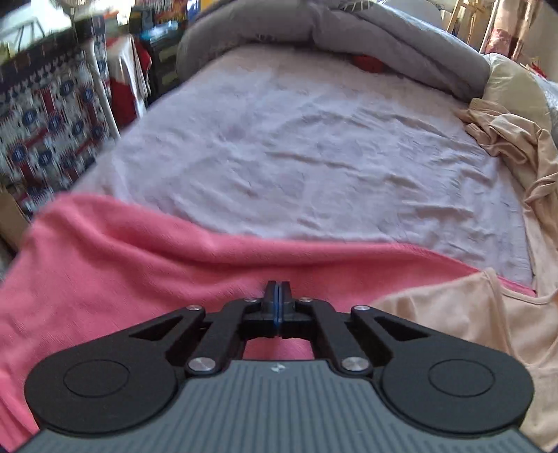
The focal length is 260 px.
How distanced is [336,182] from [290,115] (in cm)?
12.3

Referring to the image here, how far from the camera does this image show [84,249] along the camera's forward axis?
0.490 ft

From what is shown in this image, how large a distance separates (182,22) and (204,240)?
1.482m

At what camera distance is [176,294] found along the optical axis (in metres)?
0.149

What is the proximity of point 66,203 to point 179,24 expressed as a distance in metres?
1.409

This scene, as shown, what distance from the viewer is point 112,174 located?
0.205m

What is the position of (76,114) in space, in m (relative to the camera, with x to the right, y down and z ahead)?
(-0.807, -0.444, 0.718)

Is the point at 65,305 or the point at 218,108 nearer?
the point at 65,305

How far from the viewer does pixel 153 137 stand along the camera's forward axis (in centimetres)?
25.1

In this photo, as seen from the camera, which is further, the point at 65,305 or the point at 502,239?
the point at 502,239

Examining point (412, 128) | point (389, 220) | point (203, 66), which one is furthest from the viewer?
point (203, 66)

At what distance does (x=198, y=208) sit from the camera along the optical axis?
19.9 centimetres

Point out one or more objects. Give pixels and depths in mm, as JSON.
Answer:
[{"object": "bed", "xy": [296, 146], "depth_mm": 265}, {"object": "pink blanket", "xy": [122, 278], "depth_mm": 147}]

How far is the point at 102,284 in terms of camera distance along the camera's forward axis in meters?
0.141

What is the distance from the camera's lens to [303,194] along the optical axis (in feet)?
0.739

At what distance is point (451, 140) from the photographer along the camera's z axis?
331 mm

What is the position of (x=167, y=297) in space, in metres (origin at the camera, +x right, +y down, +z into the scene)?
(-0.070, 0.045, 0.147)

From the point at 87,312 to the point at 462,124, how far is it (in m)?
0.603
